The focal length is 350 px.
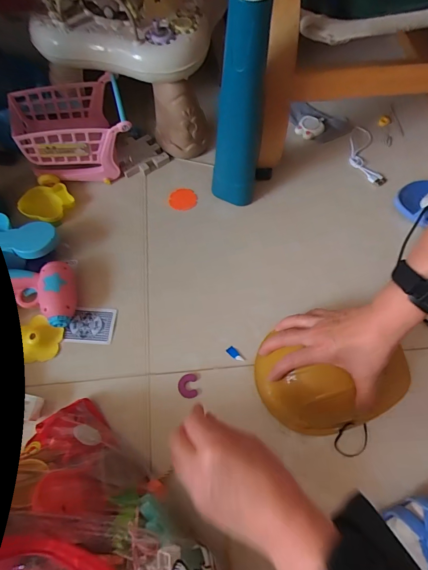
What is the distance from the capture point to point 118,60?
0.532 metres

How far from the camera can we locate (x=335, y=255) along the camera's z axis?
593 millimetres

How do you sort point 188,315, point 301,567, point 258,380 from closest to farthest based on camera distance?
1. point 301,567
2. point 258,380
3. point 188,315

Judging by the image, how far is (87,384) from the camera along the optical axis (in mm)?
498

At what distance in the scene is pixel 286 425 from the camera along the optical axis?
467 mm

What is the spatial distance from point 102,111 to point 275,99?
0.337 meters

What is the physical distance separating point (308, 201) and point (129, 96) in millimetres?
375

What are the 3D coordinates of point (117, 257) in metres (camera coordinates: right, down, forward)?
(-0.161, -0.047, 0.581)

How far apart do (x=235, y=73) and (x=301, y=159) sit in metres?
0.294

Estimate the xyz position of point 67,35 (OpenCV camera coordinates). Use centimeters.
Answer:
(-21.9, -37.2, 51.8)

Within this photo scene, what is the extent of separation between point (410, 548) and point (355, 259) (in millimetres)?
393

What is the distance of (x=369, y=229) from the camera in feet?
1.995

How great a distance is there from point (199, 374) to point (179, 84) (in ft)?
1.498

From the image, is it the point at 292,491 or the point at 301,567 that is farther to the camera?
the point at 292,491

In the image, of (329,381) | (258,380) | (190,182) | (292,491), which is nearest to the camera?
(292,491)

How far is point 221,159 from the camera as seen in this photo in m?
0.529

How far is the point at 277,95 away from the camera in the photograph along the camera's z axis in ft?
1.554

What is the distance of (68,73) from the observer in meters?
0.585

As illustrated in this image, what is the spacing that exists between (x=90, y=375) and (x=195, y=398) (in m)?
0.155

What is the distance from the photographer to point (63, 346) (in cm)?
51.9

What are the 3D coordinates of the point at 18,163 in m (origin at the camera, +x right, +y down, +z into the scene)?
(-0.374, -0.233, 0.664)

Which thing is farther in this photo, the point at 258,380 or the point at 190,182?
the point at 190,182
